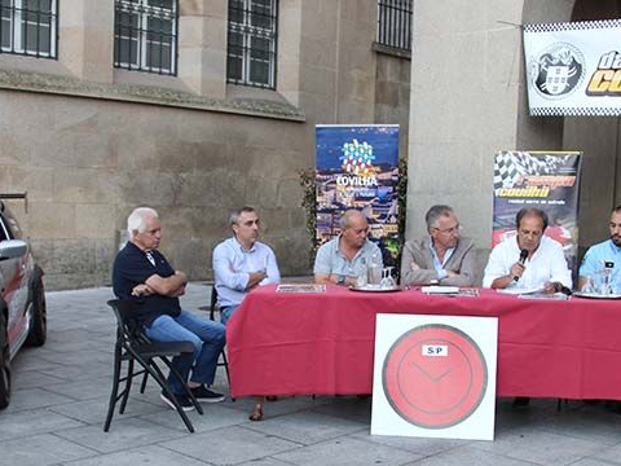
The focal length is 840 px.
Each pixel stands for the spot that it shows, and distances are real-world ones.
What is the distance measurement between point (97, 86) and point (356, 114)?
228 inches

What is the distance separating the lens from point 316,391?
5.74m

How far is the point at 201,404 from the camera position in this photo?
20.9 ft

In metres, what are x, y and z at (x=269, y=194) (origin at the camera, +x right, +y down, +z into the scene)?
(-0.74, -0.69, 15.24)

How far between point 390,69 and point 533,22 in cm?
785

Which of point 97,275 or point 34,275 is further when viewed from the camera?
point 97,275

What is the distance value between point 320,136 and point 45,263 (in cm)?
472

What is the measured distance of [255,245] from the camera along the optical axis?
6.93 metres

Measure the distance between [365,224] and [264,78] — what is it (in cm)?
928

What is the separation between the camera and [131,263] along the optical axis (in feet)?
19.7

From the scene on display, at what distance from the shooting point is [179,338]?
6009 mm

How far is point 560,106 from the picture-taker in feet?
30.4

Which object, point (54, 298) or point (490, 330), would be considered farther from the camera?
point (54, 298)

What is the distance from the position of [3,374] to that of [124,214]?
7.45 metres

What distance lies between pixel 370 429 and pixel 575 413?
5.49ft

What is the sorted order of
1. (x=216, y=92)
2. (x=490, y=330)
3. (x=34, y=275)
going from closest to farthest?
(x=490, y=330) → (x=34, y=275) → (x=216, y=92)

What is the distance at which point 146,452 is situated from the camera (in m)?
5.11

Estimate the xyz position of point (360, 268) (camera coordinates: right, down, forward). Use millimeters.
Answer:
(404, 292, 6940)

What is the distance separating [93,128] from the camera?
12.6 metres

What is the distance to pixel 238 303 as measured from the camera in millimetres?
6839

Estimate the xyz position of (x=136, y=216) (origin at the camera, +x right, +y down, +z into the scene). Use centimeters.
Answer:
(-128, -12, 609)

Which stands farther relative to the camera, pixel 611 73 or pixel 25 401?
pixel 611 73

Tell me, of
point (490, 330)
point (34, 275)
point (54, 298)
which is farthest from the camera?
point (54, 298)
